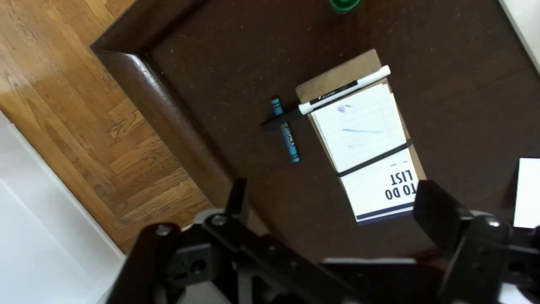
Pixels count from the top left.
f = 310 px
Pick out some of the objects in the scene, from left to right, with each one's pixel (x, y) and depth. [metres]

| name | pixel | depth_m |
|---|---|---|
| blue crayon | [287, 137] | 0.339 |
| white paper | [354, 129] | 0.300 |
| to do list notepad | [354, 129] | 0.300 |
| brown clipboard | [368, 62] | 0.279 |
| white paper | [389, 184] | 0.312 |

